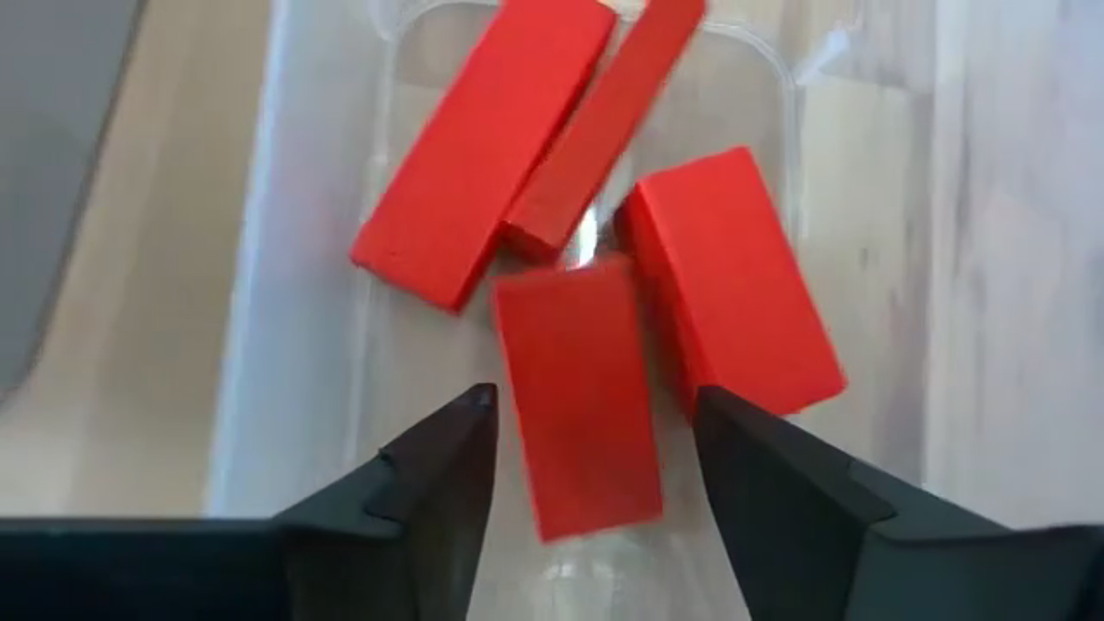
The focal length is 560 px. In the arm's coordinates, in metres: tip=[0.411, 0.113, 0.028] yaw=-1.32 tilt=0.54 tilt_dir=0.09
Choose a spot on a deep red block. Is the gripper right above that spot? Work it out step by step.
Deep red block: at (580, 406)
Going straight down, the gripper lands at: (599, 413)
Gap right in the picture ≈ -0.004 m
Gap up in the picture ≈ 0.002 m
Picture right, in the arm's axes = (cos(yaw), sin(yaw)) = (cos(-1.32), sin(-1.32)) = (0.248, -0.969)
Picture up, in the arm's axes = (-sin(yaw), cos(yaw)) = (0.969, 0.248)
Move = gap right × picture right + gap up × picture up = -0.004 × (0.248, -0.969) + 0.002 × (0.969, 0.248) = (0.001, 0.004) m
New position = tip + move = (0.411, 0.113) + (0.001, 0.004) = (0.412, 0.117) m
Length of the move = √(0.001² + 0.004²) = 0.004 m
Lined up (within 0.02 m)? 0.004 < 0.02, so yes
